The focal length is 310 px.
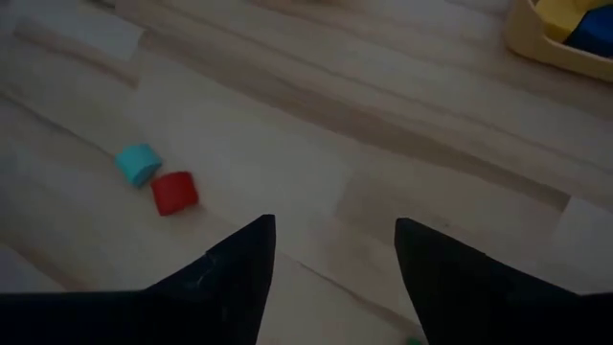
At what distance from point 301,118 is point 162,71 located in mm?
160

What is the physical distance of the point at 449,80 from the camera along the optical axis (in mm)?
257

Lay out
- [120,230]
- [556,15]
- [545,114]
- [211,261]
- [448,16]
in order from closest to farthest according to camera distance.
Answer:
[211,261] → [556,15] → [545,114] → [448,16] → [120,230]

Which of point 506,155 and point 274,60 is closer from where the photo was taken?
point 506,155

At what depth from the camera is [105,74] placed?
33.6 cm

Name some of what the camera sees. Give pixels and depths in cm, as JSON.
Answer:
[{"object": "red block", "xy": [174, 193], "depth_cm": 27.7}, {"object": "light blue block", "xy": [139, 163], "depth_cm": 29.0}]

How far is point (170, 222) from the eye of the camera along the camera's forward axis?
0.965ft

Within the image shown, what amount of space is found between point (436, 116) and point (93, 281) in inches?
13.92

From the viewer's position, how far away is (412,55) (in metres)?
0.267

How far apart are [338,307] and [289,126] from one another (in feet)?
0.520

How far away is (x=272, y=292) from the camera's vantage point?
0.264m

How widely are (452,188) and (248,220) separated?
172 mm

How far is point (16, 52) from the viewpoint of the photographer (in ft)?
1.212

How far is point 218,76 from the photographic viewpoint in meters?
0.305

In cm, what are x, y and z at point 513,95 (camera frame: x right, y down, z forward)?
(16.1, -6.3, 24.5)

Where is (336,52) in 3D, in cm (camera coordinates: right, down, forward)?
(2.5, -11.1, 28.2)

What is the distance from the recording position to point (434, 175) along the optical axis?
0.249 meters

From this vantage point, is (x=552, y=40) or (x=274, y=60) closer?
(x=552, y=40)
